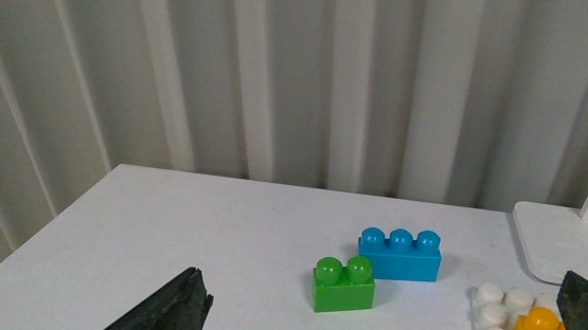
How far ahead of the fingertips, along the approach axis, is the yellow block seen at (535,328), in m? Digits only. 0.194
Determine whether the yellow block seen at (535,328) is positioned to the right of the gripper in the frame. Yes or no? Yes.
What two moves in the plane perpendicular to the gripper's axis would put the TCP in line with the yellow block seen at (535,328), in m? 0.169 to the right, 0.220 down
